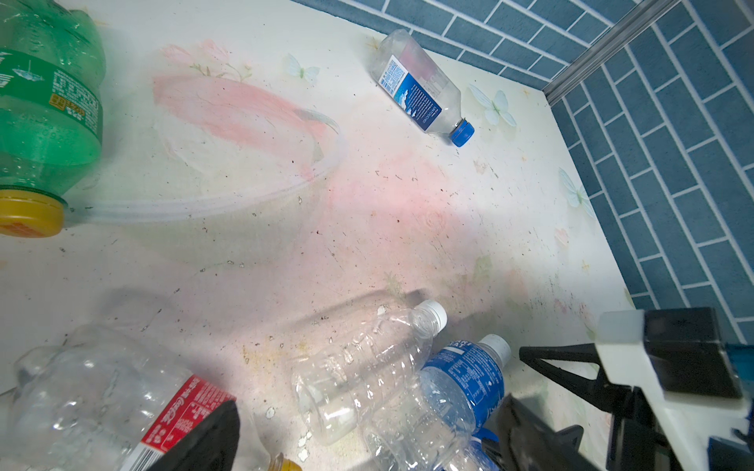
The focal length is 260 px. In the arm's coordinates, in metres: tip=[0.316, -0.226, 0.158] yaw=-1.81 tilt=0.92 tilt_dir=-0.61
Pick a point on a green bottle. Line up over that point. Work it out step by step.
Green bottle: pixel (51, 43)
Going straight down, the gripper lands at: (287, 387)
Gap right in the picture ≈ -0.179 m
Gap up in the picture ≈ 0.201 m
Picture right, in the arm's axes = (cos(yaw), sin(yaw)) = (cos(-1.81), sin(-1.81)) = (-0.237, -0.972)
Picture up, in the arm's axes = (-sin(yaw), cos(yaw)) = (0.972, -0.237)
Move = gap right * picture right + gap up * picture up = -0.179 * (-0.237, -0.972) + 0.201 * (0.972, -0.237) = (0.238, 0.126) m
New position = tip + move = (0.316, -0.226) + (0.238, 0.126) = (0.554, -0.100) m
Distance to move = sqrt(0.238^2 + 0.126^2) = 0.269 m
Lined up already (within 0.02 m)? 0.269 >= 0.02, so no
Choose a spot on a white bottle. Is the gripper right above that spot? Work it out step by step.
White bottle: pixel (404, 69)
Going straight down, the gripper lands at: (287, 387)
Gap right in the picture ≈ 0.103 m
Gap up in the picture ≈ 0.344 m
Picture right, in the arm's axes = (cos(yaw), sin(yaw)) = (cos(-1.81), sin(-1.81)) = (-0.237, -0.972)
Picture up, in the arm's axes = (-sin(yaw), cos(yaw)) = (0.972, -0.237)
Move = gap right * picture right + gap up * picture up = 0.103 * (-0.237, -0.972) + 0.344 * (0.972, -0.237) = (0.310, -0.182) m
New position = tip + move = (0.316, -0.226) + (0.310, -0.182) = (0.626, -0.408) m
Distance to move = sqrt(0.310^2 + (-0.182)^2) = 0.359 m
Lined up (within 0.02 m)? 0.359 >= 0.02, so no
